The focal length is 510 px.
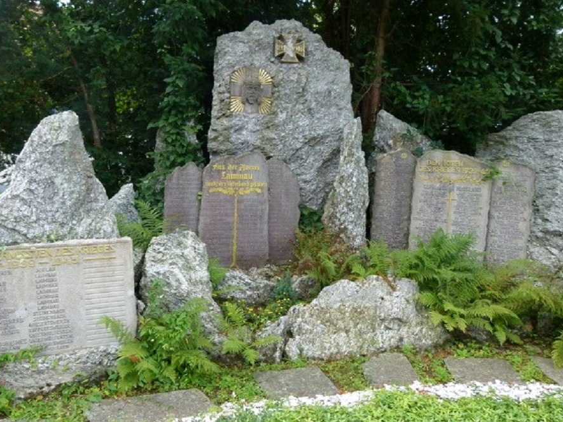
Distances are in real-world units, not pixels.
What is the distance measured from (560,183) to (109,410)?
277 inches

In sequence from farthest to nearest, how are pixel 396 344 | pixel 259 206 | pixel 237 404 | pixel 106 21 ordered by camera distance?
pixel 106 21 > pixel 259 206 > pixel 396 344 > pixel 237 404

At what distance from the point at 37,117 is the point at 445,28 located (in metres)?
7.70

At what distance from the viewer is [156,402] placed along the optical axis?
4.47 meters

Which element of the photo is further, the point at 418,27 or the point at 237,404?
the point at 418,27

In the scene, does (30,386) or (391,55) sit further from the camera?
(391,55)

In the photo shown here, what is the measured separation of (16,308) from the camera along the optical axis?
4.62m

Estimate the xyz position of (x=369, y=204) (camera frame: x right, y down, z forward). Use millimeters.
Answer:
(1407, -101, 8123)

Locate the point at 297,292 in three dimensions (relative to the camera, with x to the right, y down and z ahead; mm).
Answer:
(218, 1088, 6744)

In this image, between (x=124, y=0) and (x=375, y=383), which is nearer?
(x=375, y=383)

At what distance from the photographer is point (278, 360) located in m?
5.38

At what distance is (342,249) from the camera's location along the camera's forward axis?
6873 mm

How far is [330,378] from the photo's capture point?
5.13 m

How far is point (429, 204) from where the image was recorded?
7627mm

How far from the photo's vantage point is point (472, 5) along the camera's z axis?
835 cm

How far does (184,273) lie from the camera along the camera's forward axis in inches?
212

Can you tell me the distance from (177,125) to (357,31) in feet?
13.1

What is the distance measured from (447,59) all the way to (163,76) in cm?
531

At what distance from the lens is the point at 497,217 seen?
762 centimetres

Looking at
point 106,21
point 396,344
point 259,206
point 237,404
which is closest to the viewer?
point 237,404

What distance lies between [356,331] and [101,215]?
301 centimetres

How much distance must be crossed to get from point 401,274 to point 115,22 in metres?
6.48

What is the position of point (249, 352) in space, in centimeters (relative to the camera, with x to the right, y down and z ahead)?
(-32, 142, 509)
